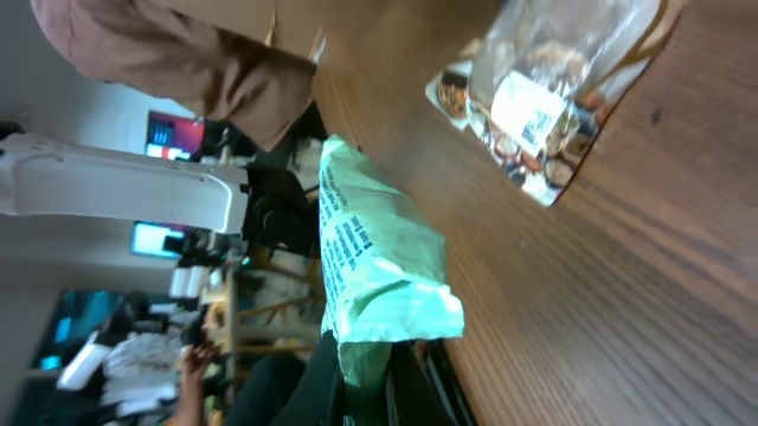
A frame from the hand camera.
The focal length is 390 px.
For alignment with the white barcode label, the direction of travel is right.
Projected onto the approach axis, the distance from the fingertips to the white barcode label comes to 198 millimeters.
